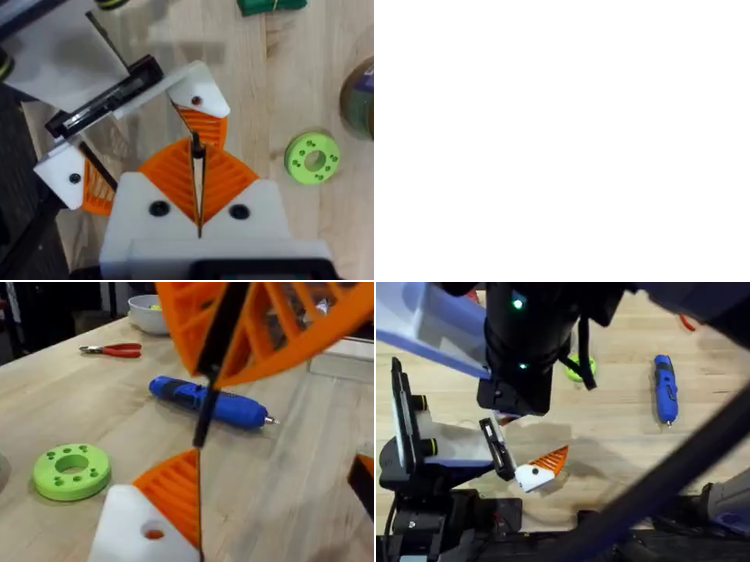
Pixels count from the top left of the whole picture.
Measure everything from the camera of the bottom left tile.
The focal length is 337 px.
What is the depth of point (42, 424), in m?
0.500
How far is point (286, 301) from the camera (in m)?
0.088
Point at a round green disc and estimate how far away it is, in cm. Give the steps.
Location: (52, 476)
Opposite edges: (31, 472), (111, 472)
Span in pixels = 111 - 31 = 80 px
Physical span ~ 8.8 cm
Distance = focal length * physical span / span in pixels = 337 * 8.8 / 80 = 37.1 cm
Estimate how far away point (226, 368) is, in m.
0.098
